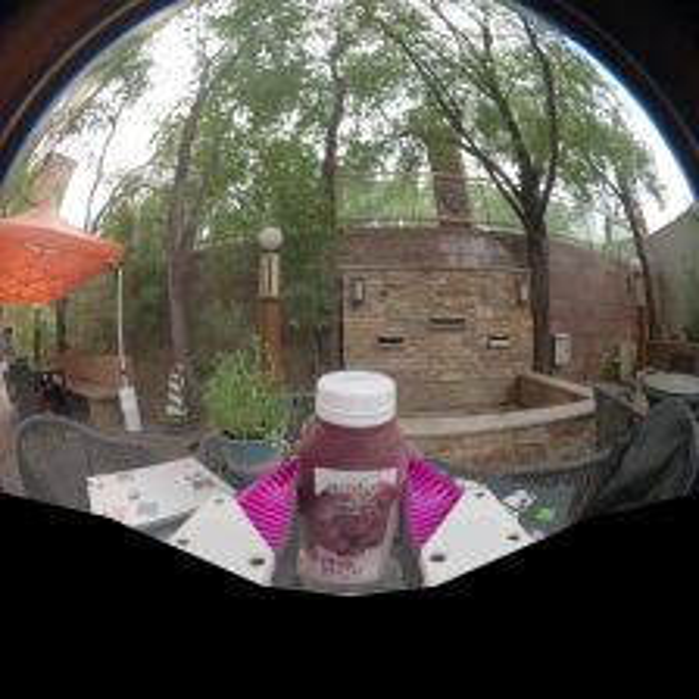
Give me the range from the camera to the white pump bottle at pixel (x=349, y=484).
This photo doesn't show any white pump bottle.
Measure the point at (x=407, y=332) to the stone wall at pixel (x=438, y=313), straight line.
1.4 feet.
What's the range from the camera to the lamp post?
8.5 feet.
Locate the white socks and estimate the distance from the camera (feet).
I don't see the white socks anywhere in the frame.
